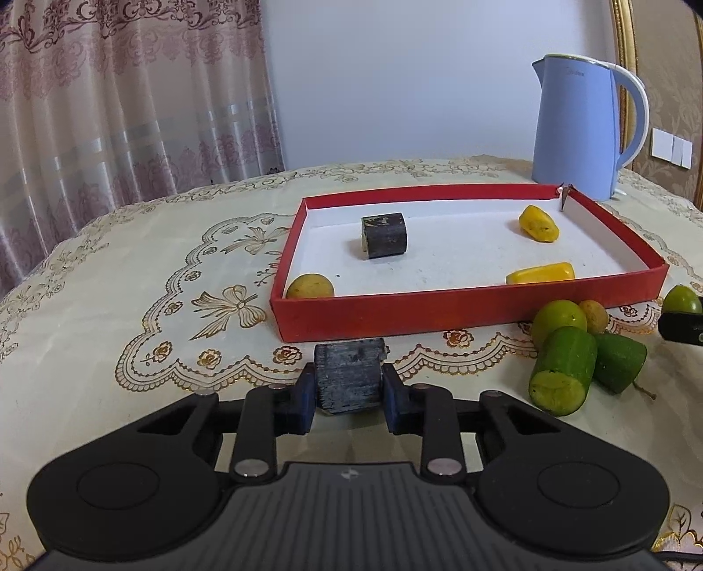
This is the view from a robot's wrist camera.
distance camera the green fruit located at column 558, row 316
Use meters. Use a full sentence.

Relative to the camera, the green fruit located at column 558, row 316 sits at a depth of 0.159 m.

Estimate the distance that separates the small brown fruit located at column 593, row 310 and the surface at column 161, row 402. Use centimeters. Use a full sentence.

The segment joining the small brown fruit located at column 593, row 310 and the surface at column 161, row 402 has a length of 27.8 cm.

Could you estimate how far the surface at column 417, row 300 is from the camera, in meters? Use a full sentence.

The surface at column 417, row 300 appears at a camera distance of 0.185 m.

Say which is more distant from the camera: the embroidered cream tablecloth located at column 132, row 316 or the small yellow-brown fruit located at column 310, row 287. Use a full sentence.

Seen from the camera, of the embroidered cream tablecloth located at column 132, row 316 and the small yellow-brown fruit located at column 310, row 287 the further one is the embroidered cream tablecloth.

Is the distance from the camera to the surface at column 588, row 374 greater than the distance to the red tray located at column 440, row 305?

no

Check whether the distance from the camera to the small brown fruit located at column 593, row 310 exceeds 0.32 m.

no

